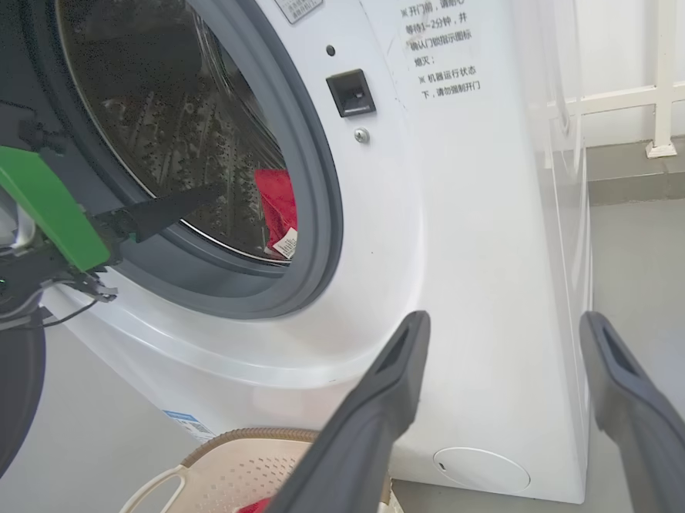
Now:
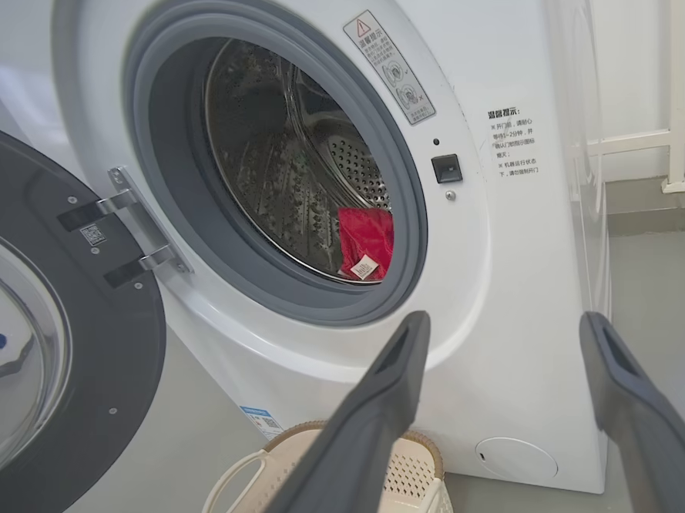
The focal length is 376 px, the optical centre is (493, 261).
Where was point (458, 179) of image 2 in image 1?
[368, 108]
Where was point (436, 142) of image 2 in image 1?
[330, 51]
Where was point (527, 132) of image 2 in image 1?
[458, 20]
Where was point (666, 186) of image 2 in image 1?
[651, 150]
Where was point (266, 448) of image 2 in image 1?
[186, 463]
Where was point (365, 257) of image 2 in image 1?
[291, 230]
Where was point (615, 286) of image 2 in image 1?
[596, 261]
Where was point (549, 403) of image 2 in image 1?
[515, 409]
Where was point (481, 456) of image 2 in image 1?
[440, 465]
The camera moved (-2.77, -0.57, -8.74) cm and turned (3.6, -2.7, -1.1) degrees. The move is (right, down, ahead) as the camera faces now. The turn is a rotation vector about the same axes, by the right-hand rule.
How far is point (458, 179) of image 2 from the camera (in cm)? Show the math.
Same point in image 1: (368, 108)
Lens distortion: small
Without the rotation = (368, 108) rotated by (-3.6, 2.7, 1.1) degrees = (393, 135)
Parallax in x = 393 - 458 = -65 px
Pixels from centre = 393 - 493 = -100 px
Depth = (focal length · move right - pixels from centre · move ahead) / parallax = (376 · (-2.77) - (-100) · (-8.74)) / (-65) = (-1041.52 - 874) / (-65) = -1915.52 / (-65) = 29.5 cm
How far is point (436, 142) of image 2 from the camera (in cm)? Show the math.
Same point in image 1: (330, 51)
Lens distortion: small
Without the rotation = (330, 51) rotated by (-3.6, 2.7, 1.1) degrees = (359, 82)
Parallax in x = 359 - 436 = -77 px
Pixels from centre = 359 - 493 = -134 px
Depth = (focal length · move right - pixels from centre · move ahead) / parallax = (376 · (-2.77) - (-134) · (-8.74)) / (-77) = (-1041.52 - 1171.16) / (-77) = -2212.68 / (-77) = 28.7 cm
